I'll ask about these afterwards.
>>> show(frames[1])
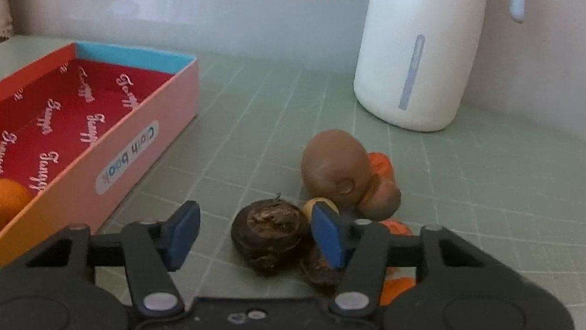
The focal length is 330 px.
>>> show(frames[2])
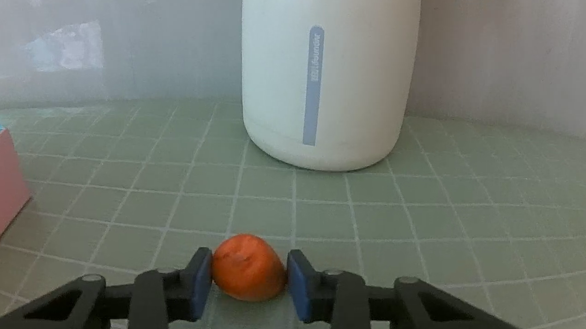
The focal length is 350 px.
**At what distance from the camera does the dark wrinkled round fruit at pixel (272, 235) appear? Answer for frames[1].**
Depth: 16.8 centimetres.

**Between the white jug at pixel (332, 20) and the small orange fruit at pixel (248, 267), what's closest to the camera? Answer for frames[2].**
The small orange fruit, by the look of it.

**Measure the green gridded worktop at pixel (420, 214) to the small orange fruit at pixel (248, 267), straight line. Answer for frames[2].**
Straight line: 12.5 centimetres.

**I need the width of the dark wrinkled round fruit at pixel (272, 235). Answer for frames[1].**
Roughly 4.3 centimetres.

